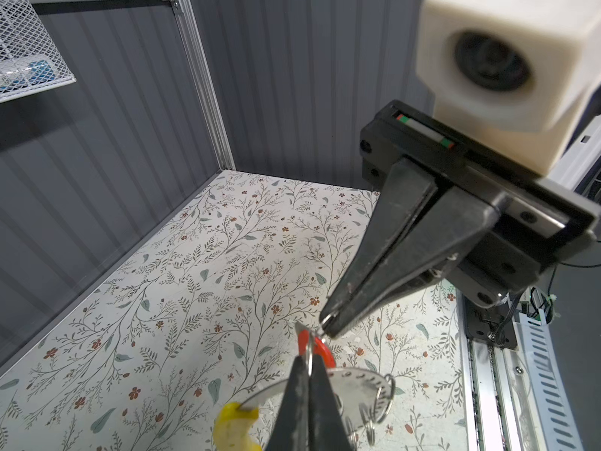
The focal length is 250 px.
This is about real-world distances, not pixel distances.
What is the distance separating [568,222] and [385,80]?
1.933ft

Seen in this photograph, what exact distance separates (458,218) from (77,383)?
57.7 cm

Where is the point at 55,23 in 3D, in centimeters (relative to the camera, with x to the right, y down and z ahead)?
(-43.0, -33.2, 45.4)

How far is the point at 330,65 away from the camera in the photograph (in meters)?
0.613

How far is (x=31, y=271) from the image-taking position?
1.589 feet

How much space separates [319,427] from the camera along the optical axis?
0.206 ft

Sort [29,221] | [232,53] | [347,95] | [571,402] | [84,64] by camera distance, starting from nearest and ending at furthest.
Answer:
[571,402] → [29,221] → [84,64] → [347,95] → [232,53]

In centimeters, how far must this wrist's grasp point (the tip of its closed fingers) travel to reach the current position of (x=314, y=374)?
1.4

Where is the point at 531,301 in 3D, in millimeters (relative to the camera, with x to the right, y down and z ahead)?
(409, 125, 436)

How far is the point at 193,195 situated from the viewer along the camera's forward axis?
77.9 cm

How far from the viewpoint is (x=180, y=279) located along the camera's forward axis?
55.1 cm

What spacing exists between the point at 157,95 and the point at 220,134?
22.8 cm

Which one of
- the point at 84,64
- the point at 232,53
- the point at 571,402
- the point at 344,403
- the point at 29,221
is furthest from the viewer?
the point at 232,53

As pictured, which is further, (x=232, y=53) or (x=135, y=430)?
(x=232, y=53)

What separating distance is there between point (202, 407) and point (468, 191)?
0.431m

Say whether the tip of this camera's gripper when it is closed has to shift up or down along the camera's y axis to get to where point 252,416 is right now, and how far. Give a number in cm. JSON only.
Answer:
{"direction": "down", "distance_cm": 3.2}

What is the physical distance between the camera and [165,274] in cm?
56.4

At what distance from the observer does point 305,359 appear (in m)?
0.090

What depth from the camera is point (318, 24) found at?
0.573 metres

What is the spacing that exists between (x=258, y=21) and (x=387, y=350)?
728 millimetres

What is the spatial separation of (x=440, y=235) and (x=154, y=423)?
454 millimetres

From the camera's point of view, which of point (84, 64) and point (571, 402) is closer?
point (571, 402)

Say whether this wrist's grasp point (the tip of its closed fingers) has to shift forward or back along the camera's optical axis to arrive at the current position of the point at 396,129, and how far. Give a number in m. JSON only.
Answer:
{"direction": "forward", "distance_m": 0.037}

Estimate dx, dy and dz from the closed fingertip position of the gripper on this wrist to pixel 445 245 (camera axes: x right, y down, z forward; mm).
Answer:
(59, -43, 9)

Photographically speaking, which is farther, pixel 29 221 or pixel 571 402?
pixel 29 221

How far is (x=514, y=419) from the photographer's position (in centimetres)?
32.6

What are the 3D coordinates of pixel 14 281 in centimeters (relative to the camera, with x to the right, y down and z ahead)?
(-51.2, 9.3, 46.5)
